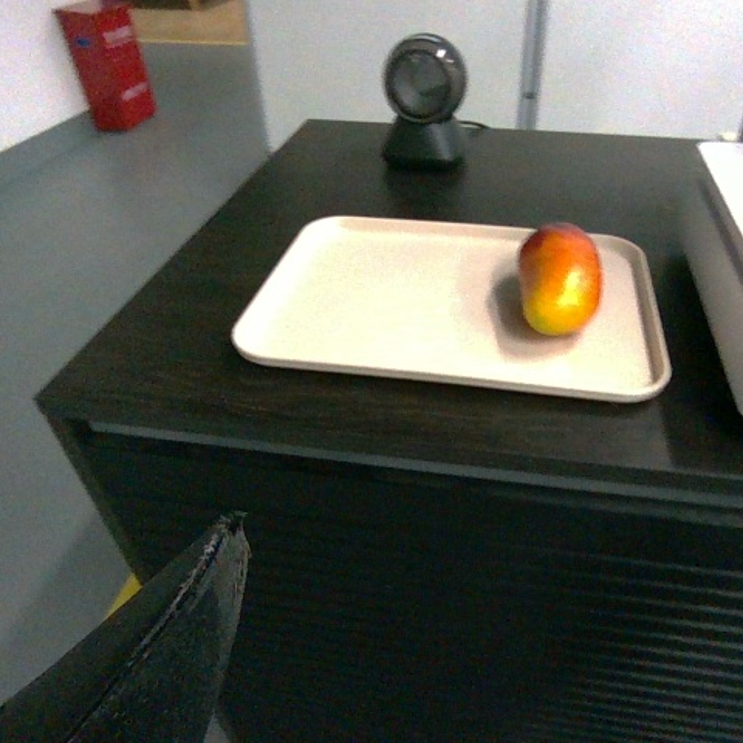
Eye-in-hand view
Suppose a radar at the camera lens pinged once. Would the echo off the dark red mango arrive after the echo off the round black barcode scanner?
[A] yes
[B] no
[B] no

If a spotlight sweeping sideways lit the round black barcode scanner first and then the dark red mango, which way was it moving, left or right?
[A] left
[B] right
[B] right

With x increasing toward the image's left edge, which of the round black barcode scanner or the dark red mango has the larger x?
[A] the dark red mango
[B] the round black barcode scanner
[B] the round black barcode scanner

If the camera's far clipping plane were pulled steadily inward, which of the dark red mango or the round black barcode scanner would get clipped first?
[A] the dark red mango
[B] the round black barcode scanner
[B] the round black barcode scanner

